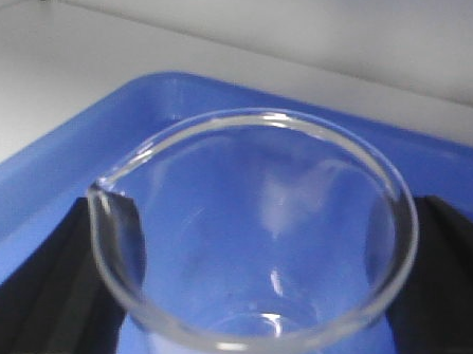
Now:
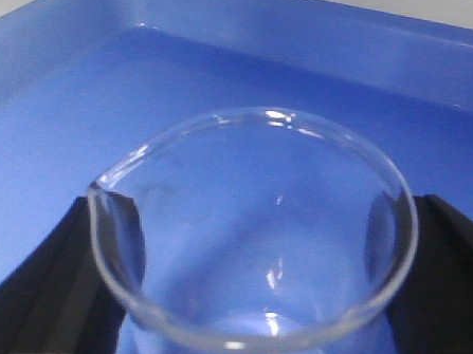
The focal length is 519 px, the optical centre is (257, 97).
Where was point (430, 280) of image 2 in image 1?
on the gripper
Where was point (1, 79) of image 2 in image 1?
[71, 165]
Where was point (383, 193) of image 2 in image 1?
on the gripper
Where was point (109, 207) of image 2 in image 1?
on the gripper
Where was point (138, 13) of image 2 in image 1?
[169, 109]
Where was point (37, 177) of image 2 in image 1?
hidden
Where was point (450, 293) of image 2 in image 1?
on the gripper
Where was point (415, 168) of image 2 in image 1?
hidden
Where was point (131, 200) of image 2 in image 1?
on the gripper
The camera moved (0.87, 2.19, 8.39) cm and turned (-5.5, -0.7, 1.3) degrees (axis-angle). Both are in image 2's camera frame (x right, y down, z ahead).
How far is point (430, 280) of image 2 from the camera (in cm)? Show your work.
Match in image 1: it moves with the camera, so can't triangulate
Depth by eye ≈ 8.2 cm
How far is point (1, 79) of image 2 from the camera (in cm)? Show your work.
Match in image 1: (71, 165)
Lens distortion: small
Corrected for the turn = (71, 165) rotated by (5.5, 0.7, -1.3) degrees = (81, 119)
Shift in x = 81 - 1 = 80 px
Pixels from centre = 81 - 257 = -176 px
Depth = (focal length * move right - pixels from centre * move ahead) / shift = (519 * 0.87 - (-176) * 8.39) / 80 = (451.53 - (-1476.64)) / 80 = 1928.17 / 80 = 24.1 cm
